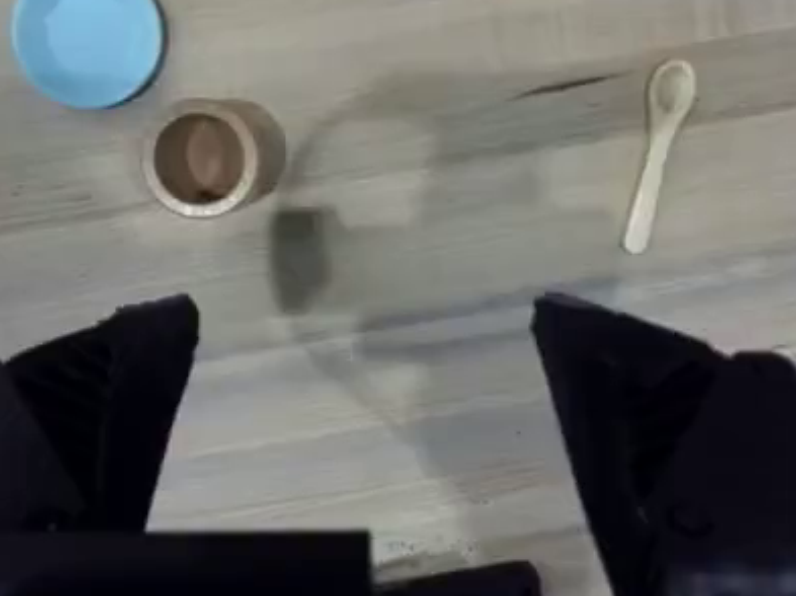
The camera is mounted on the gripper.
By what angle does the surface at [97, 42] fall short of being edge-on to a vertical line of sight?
89 degrees
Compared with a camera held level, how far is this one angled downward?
79 degrees
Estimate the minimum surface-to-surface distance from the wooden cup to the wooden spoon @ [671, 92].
0.198 metres
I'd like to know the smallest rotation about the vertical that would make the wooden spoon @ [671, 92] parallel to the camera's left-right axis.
82 degrees
